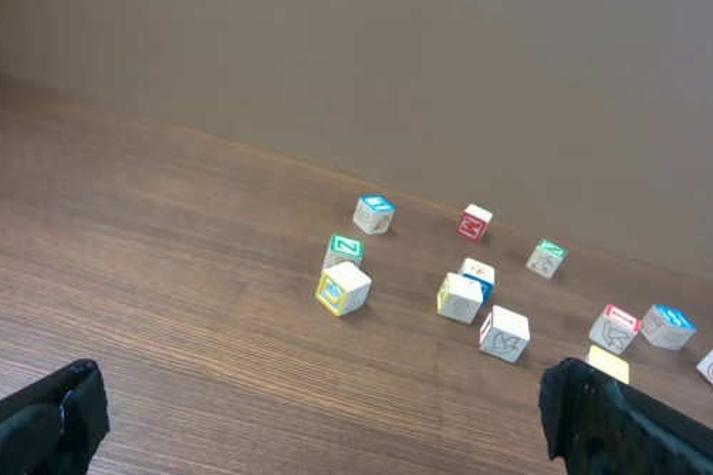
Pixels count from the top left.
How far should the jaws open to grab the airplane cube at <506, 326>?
4 centimeters
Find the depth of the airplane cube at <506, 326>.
38 centimeters
